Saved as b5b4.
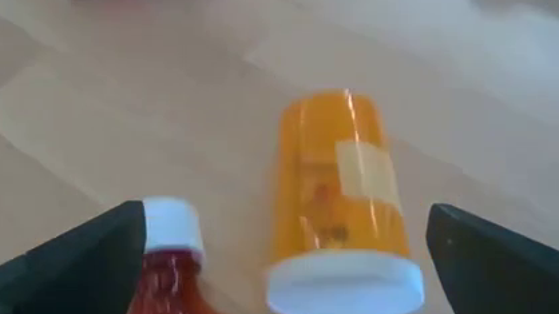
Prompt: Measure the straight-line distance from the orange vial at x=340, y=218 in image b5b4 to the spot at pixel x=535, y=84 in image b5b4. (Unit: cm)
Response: roughly 14.3 cm

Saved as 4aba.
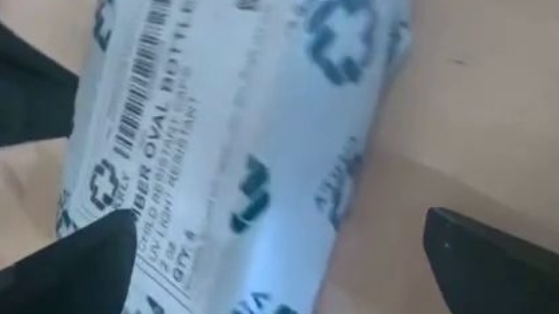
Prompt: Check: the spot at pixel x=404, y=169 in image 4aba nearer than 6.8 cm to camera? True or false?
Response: False.

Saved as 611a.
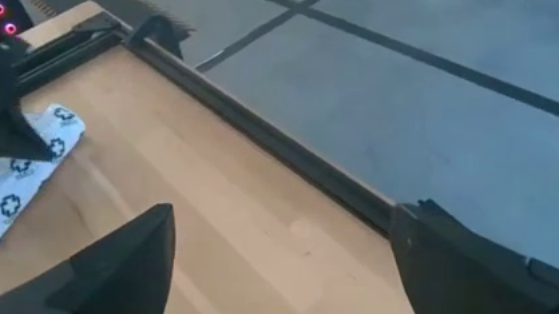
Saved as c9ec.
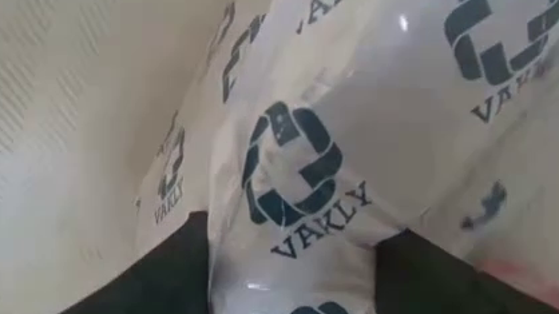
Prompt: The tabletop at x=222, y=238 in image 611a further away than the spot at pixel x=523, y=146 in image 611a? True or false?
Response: False.

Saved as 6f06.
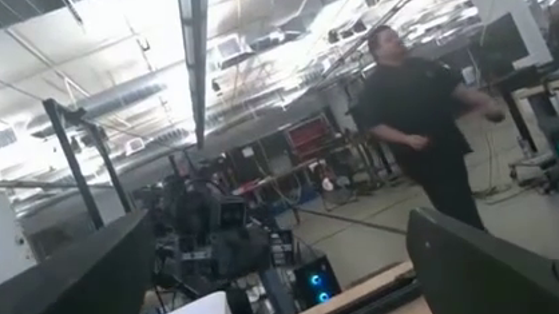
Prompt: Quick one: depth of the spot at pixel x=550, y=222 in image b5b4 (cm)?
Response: About 17.2 cm from the camera.

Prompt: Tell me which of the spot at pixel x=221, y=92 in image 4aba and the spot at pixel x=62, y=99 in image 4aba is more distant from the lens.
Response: the spot at pixel x=62, y=99 in image 4aba

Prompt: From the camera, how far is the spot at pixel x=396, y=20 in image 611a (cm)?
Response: Its depth is about 211.0 cm.

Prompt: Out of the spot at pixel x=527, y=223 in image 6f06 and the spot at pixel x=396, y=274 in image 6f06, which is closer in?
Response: That would be the spot at pixel x=396, y=274 in image 6f06.

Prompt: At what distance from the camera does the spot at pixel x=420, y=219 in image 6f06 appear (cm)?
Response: Depth: 10.4 cm.

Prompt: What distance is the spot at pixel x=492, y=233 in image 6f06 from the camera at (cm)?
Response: I'd say 325.2 cm.

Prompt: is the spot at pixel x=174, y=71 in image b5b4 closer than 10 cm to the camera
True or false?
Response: False.

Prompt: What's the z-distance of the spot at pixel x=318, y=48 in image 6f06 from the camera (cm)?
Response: 512.4 cm or so.

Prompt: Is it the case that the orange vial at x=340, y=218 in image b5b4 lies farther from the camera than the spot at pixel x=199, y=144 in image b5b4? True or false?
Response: False.

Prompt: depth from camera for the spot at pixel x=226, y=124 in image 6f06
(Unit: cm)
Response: It's roughly 500.0 cm from the lens.

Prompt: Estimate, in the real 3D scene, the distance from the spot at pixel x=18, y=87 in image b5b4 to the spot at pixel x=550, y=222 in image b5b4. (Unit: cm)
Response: Just about 22.8 cm.

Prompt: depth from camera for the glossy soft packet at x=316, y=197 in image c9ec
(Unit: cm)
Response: Roughly 7.9 cm.

